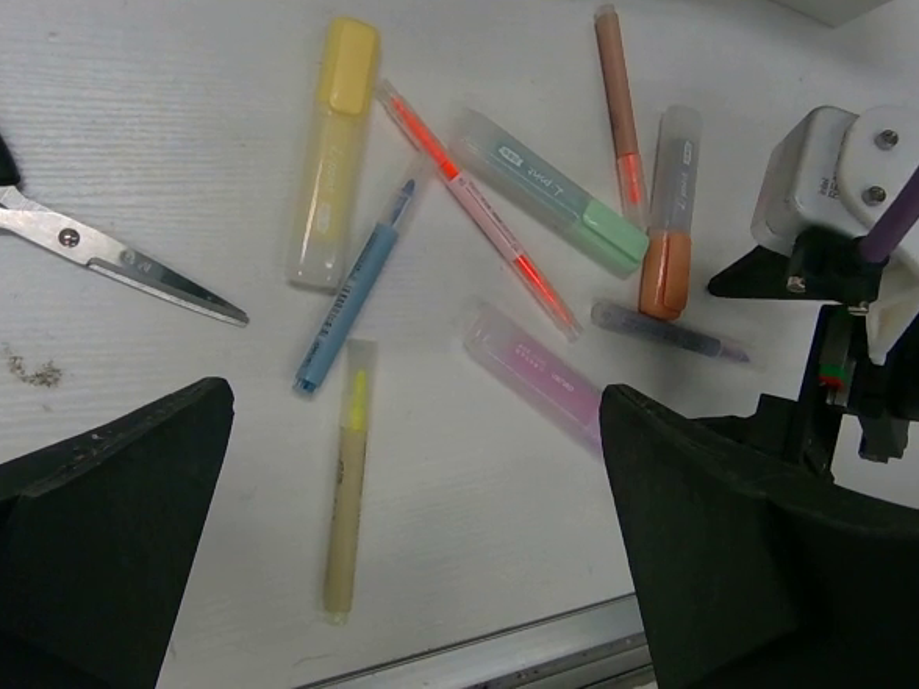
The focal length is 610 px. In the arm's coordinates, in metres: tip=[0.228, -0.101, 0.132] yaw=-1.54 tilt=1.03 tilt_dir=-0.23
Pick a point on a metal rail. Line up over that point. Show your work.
Metal rail: at (488, 660)
Spot straight below the gripper: (313, 387)
Offset right in the picture ≈ 0.087 m
Offset up in the picture ≈ -0.127 m
Picture right, in the arm's axes = (cos(yaw), sin(yaw)) = (cos(-1.54), sin(-1.54)) = (0.031, -1.000)
Picture up, in the arm's axes = (-sin(yaw), cos(yaw)) = (1.000, 0.031)
Move = offset right × picture right + offset up × picture up = 0.087 × (0.031, -1.000) + (-0.127) × (1.000, 0.031) = (-0.124, -0.091) m
Goal = tip + move = (0.228, -0.101) + (-0.124, -0.091) = (0.104, -0.192) m
Distance to move = √((-0.124)² + (-0.091)²) = 0.154 m
Lined up before moving (within 0.02 m)? 0.154 ≥ 0.02, so no
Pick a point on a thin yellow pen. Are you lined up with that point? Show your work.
Thin yellow pen: at (346, 477)
Spot straight below the gripper: (313, 387)
Offset right in the picture ≈ 0.016 m
Offset up in the picture ≈ -0.038 m
Picture right, in the arm's axes = (cos(yaw), sin(yaw)) = (cos(-1.54), sin(-1.54)) = (0.031, -1.000)
Picture up, in the arm's axes = (-sin(yaw), cos(yaw)) = (1.000, 0.031)
Move = offset right × picture right + offset up × picture up = 0.016 × (0.031, -1.000) + (-0.038) × (1.000, 0.031) = (-0.038, -0.017) m
Goal = tip + move = (0.228, -0.101) + (-0.038, -0.017) = (0.190, -0.118) m
Distance to move = √((-0.038)² + (-0.017)²) = 0.042 m
Lined up (within 0.02 m)? 0.042 ≥ 0.02, so no
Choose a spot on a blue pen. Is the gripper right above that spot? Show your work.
Blue pen: at (357, 285)
Spot straight below the gripper: (313, 387)
Offset right in the picture ≈ 0.017 m
Offset up in the picture ≈ 0.044 m
Picture right, in the arm's axes = (cos(yaw), sin(yaw)) = (cos(-1.54), sin(-1.54)) = (0.031, -1.000)
Picture up, in the arm's axes = (-sin(yaw), cos(yaw)) = (1.000, 0.031)
Move = offset right × picture right + offset up × picture up = 0.017 × (0.031, -1.000) + 0.044 × (1.000, 0.031) = (0.045, -0.016) m
Goal = tip + move = (0.228, -0.101) + (0.045, -0.016) = (0.273, -0.117) m
Distance to move = √(0.045² + (-0.016)²) = 0.048 m
Lined up (within 0.02 m)? 0.048 ≥ 0.02, so no
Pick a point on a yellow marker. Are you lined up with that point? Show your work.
Yellow marker: at (335, 149)
Spot straight below the gripper: (313, 387)
Offset right in the picture ≈ 0.005 m
Offset up in the picture ≈ 0.100 m
Picture right, in the arm's axes = (cos(yaw), sin(yaw)) = (cos(-1.54), sin(-1.54)) = (0.031, -1.000)
Picture up, in the arm's axes = (-sin(yaw), cos(yaw)) = (1.000, 0.031)
Move = offset right × picture right + offset up × picture up = 0.005 × (0.031, -1.000) + 0.100 × (1.000, 0.031) = (0.100, -0.002) m
Goal = tip + move = (0.228, -0.101) + (0.100, -0.002) = (0.328, -0.103) m
Distance to move = √(0.100² + (-0.002)²) = 0.100 m
Lined up (within 0.02 m)? 0.100 ≥ 0.02, so no
